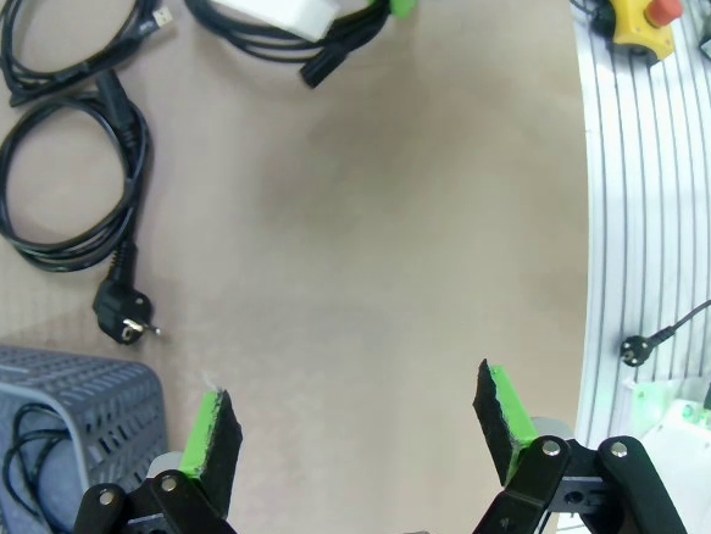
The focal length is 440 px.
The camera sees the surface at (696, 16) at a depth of 450 millimeters.
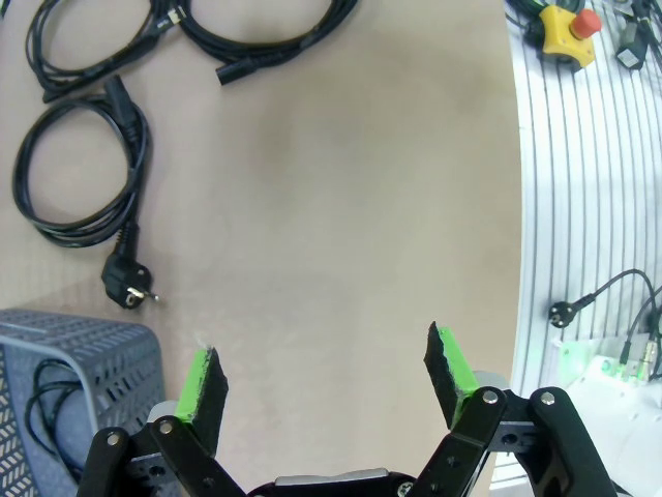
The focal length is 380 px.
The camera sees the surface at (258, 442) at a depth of 294 millimeters.
